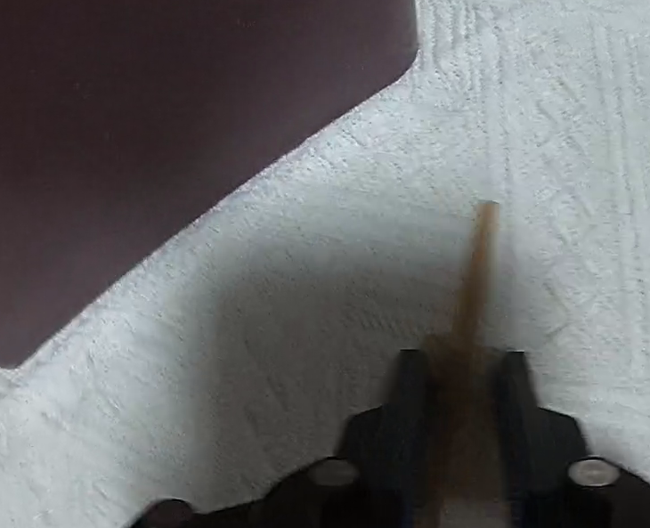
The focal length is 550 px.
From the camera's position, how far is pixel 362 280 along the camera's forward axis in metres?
0.13

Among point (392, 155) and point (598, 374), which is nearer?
point (598, 374)

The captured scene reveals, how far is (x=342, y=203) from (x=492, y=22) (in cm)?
7.0

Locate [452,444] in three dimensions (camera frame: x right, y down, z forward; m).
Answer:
(0.027, 0.042, 0.118)

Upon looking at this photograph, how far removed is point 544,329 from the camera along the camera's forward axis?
0.389ft

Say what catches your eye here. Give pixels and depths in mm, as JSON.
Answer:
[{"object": "wooden chopstick", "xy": [473, 279], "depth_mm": 126}, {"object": "maroon utensil holder", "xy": [100, 91], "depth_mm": 95}]

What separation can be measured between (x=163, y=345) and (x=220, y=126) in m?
0.06

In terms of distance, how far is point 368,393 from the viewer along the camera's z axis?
0.13m

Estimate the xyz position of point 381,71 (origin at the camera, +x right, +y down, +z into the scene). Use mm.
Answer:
(14, -51, 139)

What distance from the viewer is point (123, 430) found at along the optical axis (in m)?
0.14

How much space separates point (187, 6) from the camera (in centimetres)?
9.1

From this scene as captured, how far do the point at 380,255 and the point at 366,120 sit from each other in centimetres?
3.8

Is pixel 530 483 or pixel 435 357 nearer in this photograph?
pixel 530 483

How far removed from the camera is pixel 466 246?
0.13m

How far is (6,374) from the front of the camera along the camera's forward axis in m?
0.16

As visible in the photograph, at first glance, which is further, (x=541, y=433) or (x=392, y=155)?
(x=392, y=155)

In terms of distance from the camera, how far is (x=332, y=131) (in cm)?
14.7

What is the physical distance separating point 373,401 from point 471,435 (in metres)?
0.02
